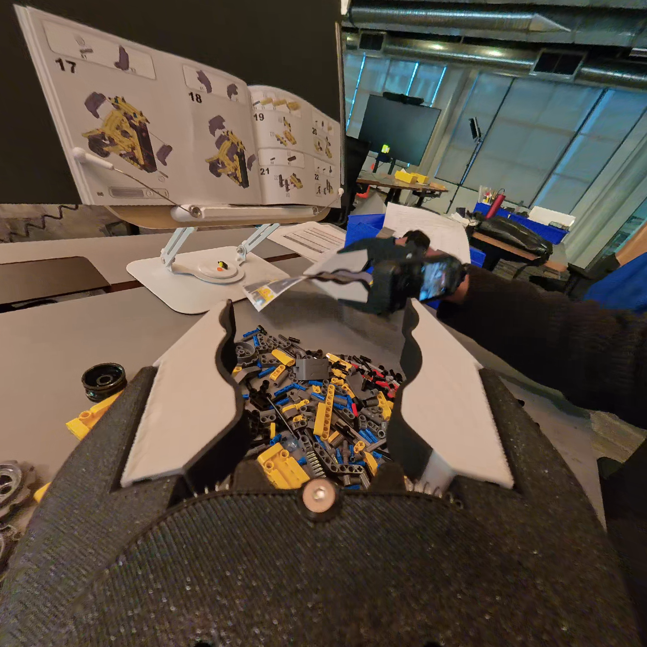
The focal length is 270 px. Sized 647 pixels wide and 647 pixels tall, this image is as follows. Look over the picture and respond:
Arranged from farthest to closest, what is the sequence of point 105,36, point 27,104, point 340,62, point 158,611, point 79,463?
point 340,62 > point 105,36 > point 27,104 > point 79,463 > point 158,611

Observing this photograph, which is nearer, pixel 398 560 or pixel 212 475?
pixel 398 560

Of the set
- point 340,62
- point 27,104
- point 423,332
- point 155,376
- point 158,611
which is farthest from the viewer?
point 340,62

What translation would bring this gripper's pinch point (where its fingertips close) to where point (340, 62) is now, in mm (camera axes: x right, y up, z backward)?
(27, 393, -271)

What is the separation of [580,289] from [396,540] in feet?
7.734

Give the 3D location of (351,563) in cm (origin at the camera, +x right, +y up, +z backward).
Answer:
(0.5, -3.9, -4.3)

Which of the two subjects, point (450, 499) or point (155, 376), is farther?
point (155, 376)

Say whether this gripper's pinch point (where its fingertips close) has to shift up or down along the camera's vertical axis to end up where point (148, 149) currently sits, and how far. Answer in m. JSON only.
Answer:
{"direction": "up", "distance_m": 0.146}

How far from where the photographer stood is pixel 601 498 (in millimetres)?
290

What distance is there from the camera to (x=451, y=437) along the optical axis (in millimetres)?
67

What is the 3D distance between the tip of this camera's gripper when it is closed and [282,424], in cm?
16.3

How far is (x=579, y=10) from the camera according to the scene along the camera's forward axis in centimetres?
332.6

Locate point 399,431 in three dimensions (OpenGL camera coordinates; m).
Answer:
(0.020, -0.028, -0.072)

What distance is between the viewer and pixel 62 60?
0.666 ft

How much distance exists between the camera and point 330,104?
415 millimetres

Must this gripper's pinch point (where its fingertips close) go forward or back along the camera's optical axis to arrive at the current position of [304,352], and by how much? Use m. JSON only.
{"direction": "forward", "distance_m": 0.198}

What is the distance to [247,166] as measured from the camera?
12.65 inches

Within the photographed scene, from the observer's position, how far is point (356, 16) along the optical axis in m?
4.796

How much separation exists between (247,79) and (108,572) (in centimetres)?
41.3

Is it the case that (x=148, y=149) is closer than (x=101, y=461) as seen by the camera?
No

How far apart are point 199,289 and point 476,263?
62.8 centimetres

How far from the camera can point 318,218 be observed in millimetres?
453

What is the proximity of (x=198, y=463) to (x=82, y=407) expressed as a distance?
25.1 centimetres

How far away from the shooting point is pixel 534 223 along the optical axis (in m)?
2.063

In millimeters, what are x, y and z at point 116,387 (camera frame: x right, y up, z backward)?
(-183, -57, -241)

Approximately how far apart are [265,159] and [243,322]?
213 millimetres

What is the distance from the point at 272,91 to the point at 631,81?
6.757 metres
